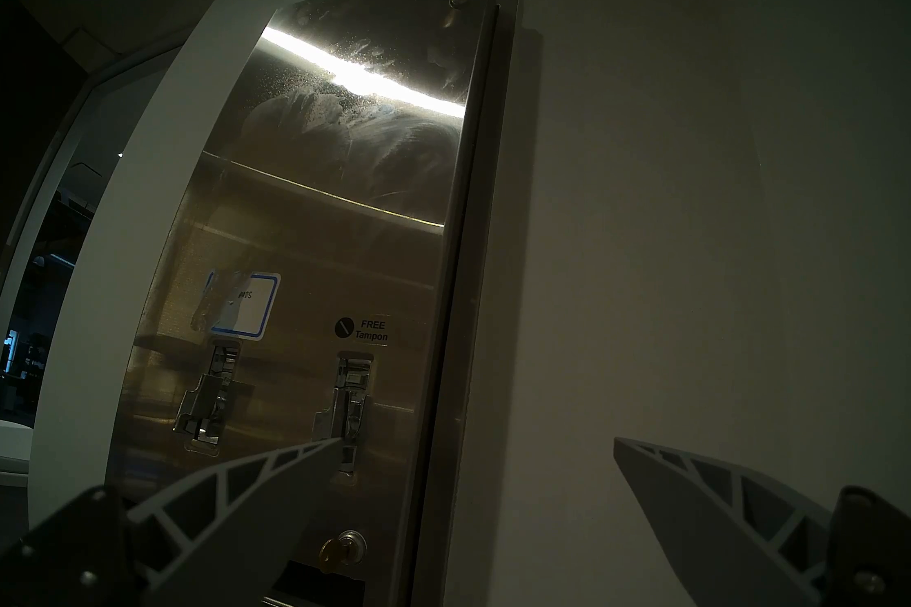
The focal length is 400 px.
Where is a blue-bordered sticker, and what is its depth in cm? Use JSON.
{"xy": [244, 313], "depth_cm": 32.0}
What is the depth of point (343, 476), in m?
0.267
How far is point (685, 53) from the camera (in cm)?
38.7
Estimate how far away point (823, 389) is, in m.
0.275
